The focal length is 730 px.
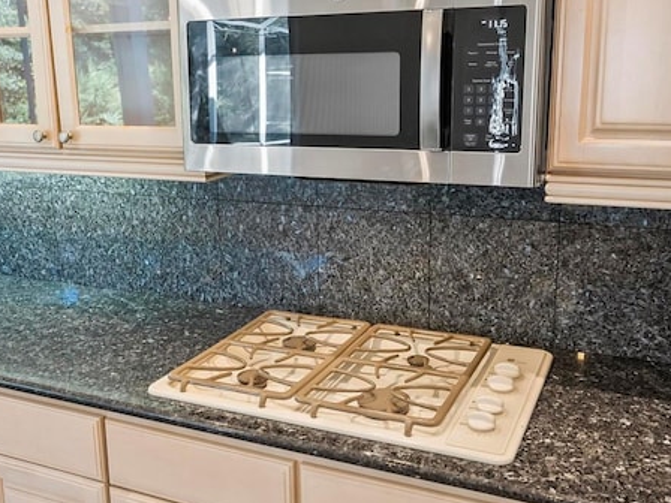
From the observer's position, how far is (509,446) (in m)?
1.18

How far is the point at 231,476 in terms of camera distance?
1.31 meters

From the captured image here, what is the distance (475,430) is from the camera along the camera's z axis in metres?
1.23

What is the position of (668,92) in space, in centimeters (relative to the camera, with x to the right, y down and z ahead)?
(52, -25, 115)

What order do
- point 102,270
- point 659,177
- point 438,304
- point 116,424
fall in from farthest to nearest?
point 102,270 → point 438,304 → point 116,424 → point 659,177

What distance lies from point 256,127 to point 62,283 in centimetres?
102

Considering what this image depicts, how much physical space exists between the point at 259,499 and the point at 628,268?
2.84 feet

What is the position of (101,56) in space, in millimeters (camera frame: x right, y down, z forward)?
(-530, -442, 1615)

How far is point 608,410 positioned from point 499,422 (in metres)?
0.23

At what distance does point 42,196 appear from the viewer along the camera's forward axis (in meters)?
2.11

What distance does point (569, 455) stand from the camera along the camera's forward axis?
118cm

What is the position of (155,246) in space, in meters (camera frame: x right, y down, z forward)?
(-0.50, -0.01, 1.99)

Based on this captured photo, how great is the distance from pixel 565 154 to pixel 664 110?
0.17 m

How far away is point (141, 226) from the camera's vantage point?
1.99 meters

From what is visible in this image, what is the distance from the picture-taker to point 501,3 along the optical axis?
1190 millimetres

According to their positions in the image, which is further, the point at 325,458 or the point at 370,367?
the point at 370,367

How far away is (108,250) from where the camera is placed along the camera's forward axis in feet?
6.74

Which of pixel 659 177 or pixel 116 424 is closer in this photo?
pixel 659 177

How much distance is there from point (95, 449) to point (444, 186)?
3.01 ft

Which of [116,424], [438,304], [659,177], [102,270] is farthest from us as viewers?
[102,270]

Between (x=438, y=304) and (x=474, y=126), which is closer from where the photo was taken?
(x=474, y=126)

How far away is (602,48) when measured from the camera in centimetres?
118

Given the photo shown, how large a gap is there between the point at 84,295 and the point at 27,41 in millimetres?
715
